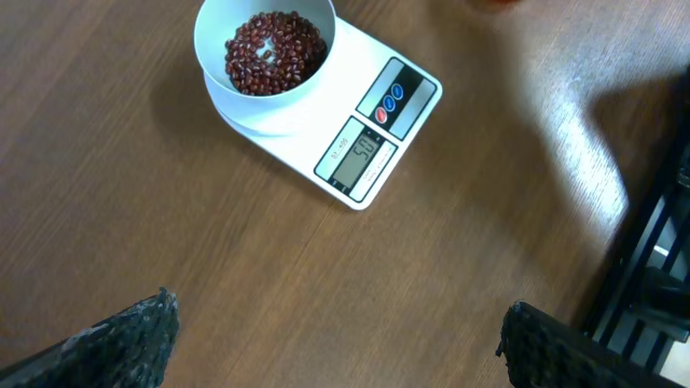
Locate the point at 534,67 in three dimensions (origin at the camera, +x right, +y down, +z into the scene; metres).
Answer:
(0.196, -0.132, 0.362)

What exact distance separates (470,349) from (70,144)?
0.461 m

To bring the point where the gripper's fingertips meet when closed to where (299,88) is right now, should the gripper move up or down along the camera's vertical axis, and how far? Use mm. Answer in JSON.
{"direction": "up", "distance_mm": 119}

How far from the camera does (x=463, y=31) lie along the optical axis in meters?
0.372

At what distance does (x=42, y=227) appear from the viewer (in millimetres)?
362

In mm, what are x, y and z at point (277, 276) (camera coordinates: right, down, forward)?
(-66, 80, 342)

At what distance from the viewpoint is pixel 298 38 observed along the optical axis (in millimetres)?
326

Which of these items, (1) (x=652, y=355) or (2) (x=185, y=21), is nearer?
(1) (x=652, y=355)

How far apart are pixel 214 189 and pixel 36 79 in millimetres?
249

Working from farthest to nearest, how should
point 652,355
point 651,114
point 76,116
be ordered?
point 76,116, point 651,114, point 652,355

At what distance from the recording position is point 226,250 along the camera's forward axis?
1.142ft

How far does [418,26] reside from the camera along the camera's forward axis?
0.375 metres

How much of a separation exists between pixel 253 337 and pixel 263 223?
0.110 m

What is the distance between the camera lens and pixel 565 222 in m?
0.336

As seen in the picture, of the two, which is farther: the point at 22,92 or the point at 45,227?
the point at 22,92

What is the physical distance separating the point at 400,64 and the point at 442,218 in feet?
0.518

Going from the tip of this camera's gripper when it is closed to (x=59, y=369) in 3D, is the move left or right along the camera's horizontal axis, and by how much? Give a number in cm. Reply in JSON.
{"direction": "left", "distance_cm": 4.7}

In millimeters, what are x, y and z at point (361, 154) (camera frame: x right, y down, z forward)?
(15, -38, 337)

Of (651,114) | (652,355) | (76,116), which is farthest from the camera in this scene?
(76,116)

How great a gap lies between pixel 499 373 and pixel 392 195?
7.52 inches

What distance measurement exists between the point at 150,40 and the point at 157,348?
40.8 cm

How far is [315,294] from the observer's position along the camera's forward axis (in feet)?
1.106

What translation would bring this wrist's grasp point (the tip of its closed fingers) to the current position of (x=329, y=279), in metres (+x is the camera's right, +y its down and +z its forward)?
(-0.015, 0.049, 0.244)

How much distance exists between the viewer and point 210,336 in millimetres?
336

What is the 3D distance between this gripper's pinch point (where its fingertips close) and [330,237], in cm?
25.0

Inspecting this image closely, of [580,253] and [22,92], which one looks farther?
[22,92]

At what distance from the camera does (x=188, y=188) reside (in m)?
0.360
